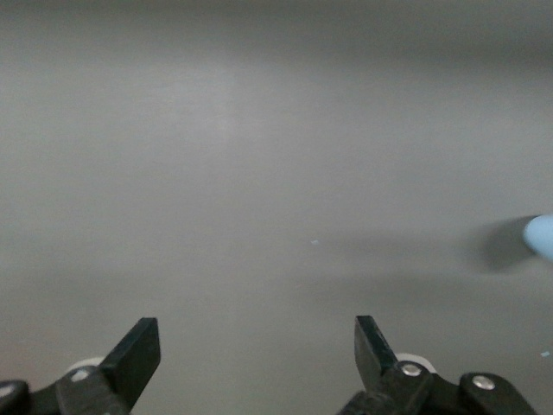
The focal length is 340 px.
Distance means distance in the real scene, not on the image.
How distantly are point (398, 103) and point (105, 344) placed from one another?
62.4 cm

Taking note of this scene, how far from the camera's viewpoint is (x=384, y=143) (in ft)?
1.643

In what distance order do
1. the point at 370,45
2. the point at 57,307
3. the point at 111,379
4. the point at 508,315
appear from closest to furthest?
1. the point at 111,379
2. the point at 370,45
3. the point at 508,315
4. the point at 57,307

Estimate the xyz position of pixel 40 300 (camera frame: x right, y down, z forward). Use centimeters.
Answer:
(-41.3, 15.4, 57.4)

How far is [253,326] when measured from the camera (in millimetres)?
557

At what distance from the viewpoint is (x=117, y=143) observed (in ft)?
1.719

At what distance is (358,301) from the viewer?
1.771 feet

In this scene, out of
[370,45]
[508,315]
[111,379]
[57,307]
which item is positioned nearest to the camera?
[111,379]

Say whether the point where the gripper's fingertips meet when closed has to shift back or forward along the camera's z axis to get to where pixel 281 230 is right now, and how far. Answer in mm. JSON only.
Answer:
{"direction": "forward", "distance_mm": 366}

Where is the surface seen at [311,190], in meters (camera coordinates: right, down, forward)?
(0.050, -0.032, 0.518)

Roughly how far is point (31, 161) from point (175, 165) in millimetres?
239

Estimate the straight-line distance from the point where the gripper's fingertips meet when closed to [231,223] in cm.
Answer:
37.7

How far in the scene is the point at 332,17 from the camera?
1.568 feet

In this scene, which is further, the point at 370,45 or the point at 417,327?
the point at 417,327

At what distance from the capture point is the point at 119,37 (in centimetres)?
49.9

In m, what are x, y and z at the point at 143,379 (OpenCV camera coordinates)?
(-0.054, 0.067, 0.132)

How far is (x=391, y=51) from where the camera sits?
0.480 metres

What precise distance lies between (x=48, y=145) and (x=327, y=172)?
44.6 centimetres

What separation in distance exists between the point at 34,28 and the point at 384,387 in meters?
0.661

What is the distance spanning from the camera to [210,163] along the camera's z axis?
520 millimetres

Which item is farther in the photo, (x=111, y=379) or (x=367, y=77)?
(x=367, y=77)

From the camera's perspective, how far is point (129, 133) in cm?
52.0

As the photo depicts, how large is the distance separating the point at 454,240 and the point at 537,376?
266mm

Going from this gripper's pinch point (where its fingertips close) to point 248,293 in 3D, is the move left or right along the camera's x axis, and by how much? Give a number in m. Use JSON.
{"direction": "left", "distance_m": 0.040}

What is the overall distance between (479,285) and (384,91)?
337 millimetres

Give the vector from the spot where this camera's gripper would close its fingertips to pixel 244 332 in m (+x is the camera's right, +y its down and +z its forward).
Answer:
(-0.048, 0.141, 0.395)
